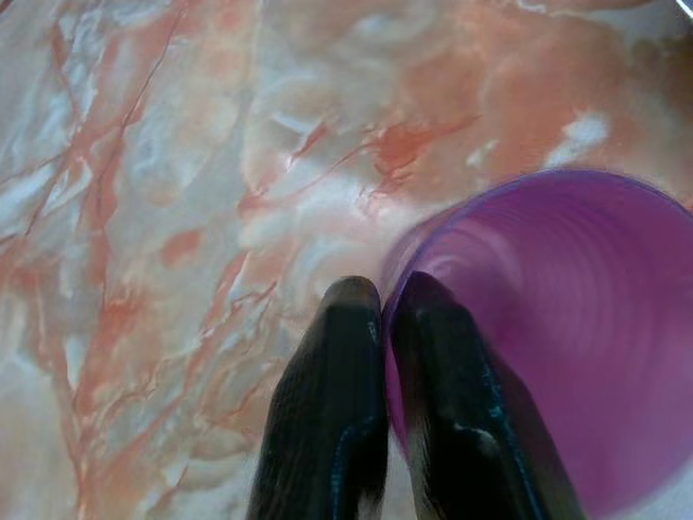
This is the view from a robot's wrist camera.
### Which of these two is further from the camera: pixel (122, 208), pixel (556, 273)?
Pixel (122, 208).

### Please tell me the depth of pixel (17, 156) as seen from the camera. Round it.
Approximately 33 cm.

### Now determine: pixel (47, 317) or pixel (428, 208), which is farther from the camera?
Pixel (47, 317).

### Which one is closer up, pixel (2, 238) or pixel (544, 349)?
Pixel (544, 349).

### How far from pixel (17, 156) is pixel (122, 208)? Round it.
Approximately 14 cm.

